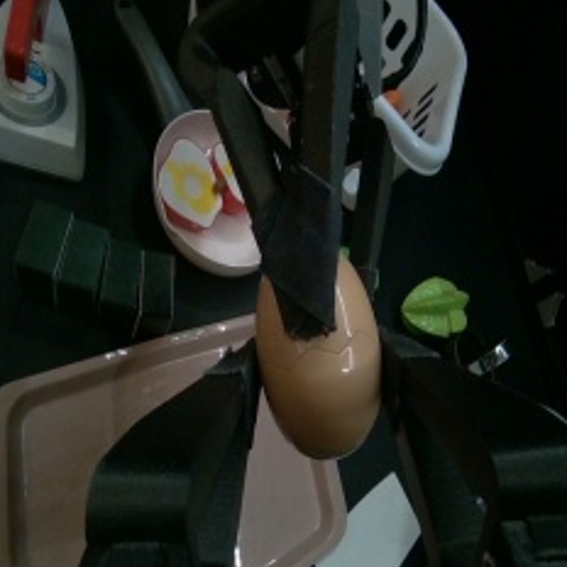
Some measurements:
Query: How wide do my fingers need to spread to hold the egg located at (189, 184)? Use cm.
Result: That'd be about 4.0 cm.
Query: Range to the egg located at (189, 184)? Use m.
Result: About 0.280 m from the camera.
